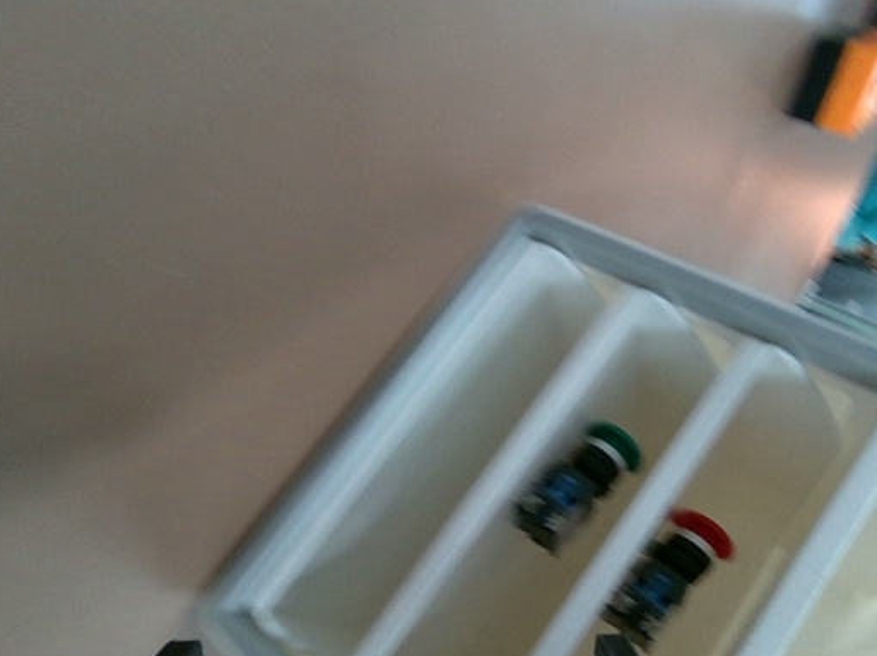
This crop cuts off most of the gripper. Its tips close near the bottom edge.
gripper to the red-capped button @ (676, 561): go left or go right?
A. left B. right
B
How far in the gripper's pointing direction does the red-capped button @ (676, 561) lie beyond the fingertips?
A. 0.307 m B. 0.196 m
B
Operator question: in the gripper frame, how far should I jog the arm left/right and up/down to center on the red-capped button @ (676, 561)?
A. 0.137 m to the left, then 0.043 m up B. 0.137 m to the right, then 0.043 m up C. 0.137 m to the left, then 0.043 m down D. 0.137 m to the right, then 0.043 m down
D
